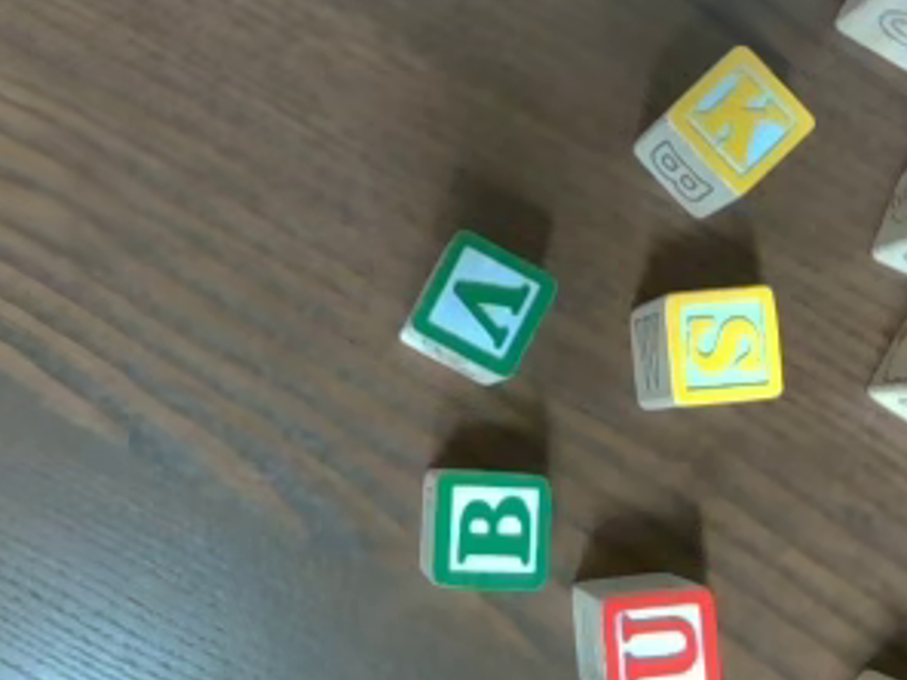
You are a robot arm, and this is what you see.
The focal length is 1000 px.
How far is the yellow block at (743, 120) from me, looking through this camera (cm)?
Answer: It's 26.4 cm away.
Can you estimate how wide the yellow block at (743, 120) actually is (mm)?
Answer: 30 mm
